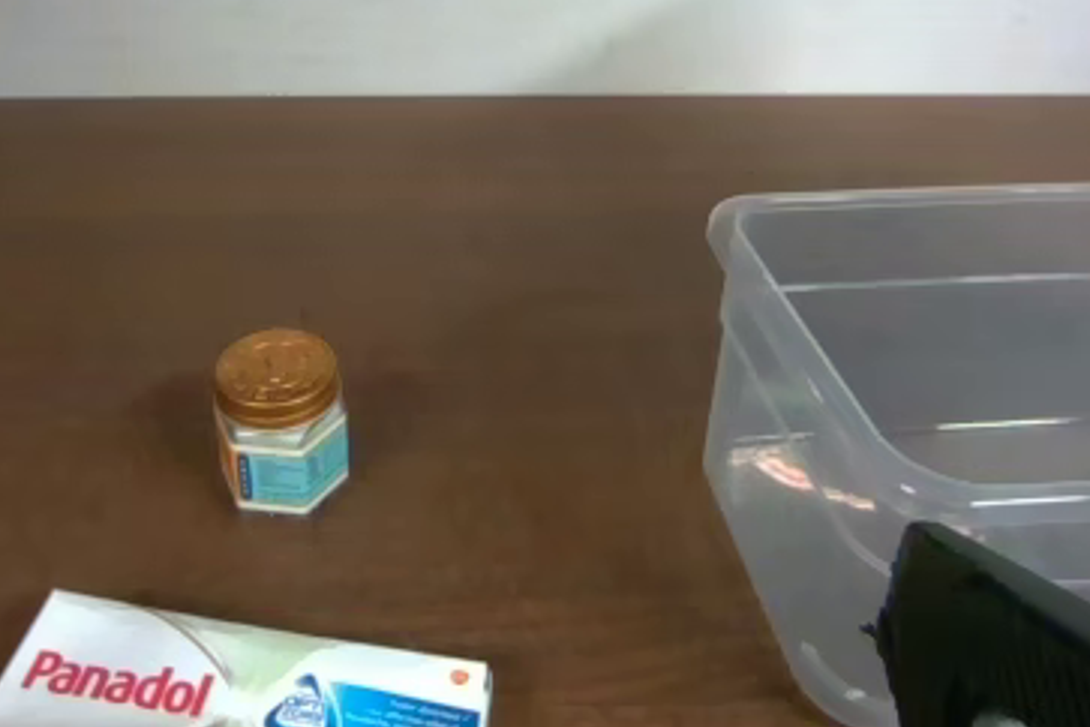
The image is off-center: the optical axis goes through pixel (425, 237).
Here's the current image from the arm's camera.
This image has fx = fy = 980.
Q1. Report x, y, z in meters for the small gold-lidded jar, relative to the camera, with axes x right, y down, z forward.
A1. [-0.046, 0.042, 0.310]

